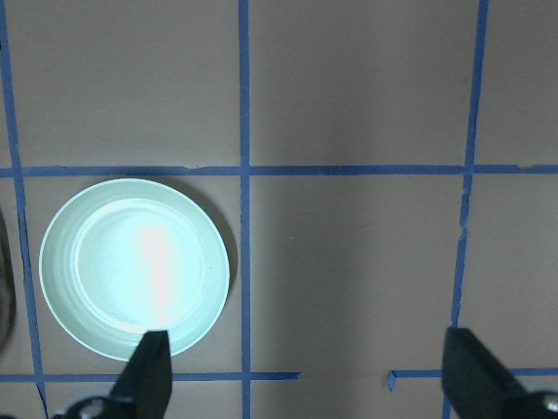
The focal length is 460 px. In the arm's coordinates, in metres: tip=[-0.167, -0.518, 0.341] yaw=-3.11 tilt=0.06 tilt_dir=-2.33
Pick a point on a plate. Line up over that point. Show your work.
Plate: at (133, 257)
Spot straight below the gripper: (276, 216)
Offset right in the picture: about -0.156 m
Offset up in the picture: about -0.041 m
Picture right, in the arm's axes = (cos(yaw), sin(yaw)) = (cos(-3.11), sin(-3.11)) = (-1.000, -0.032)
Picture up, in the arm's axes = (-sin(yaw), cos(yaw)) = (0.032, -1.000)
Move = offset right * picture right + offset up * picture up = -0.156 * (-1.000, -0.032) + (-0.041) * (0.032, -1.000) = (0.155, 0.046) m
Target = tip + move = (-0.167, -0.518) + (0.155, 0.046) = (-0.012, -0.472) m
Distance to move = sqrt(0.155^2 + 0.046^2) = 0.162 m
Lined up before moving (within 0.02 m)? 0.162 >= 0.02, so no
